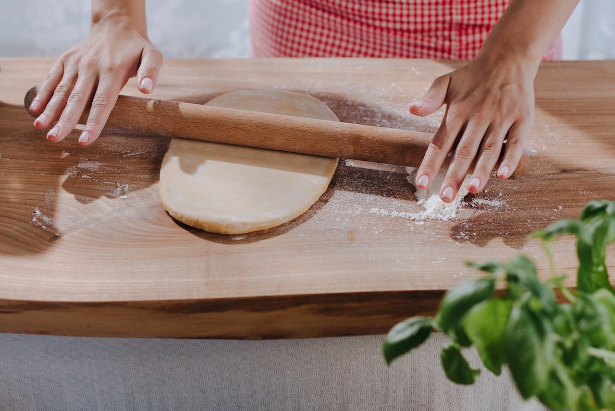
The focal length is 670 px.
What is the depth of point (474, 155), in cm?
75.2
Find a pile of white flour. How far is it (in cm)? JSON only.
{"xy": [431, 200], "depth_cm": 76.0}
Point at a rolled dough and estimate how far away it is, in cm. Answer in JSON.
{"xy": [245, 173], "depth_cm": 77.0}
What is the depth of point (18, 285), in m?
0.66
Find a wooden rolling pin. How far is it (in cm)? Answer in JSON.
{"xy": [271, 131], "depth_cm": 77.8}
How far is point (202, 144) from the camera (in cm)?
80.7
